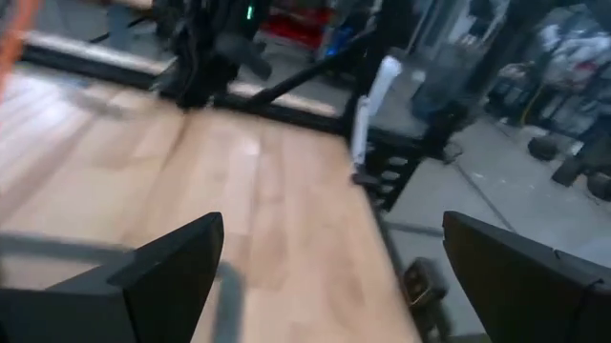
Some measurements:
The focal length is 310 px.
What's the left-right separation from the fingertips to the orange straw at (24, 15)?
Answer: Roughly 17 centimeters left.
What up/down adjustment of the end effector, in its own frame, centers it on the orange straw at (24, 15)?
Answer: The gripper should go 8 centimeters up.
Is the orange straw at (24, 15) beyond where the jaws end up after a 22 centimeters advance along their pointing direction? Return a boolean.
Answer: False
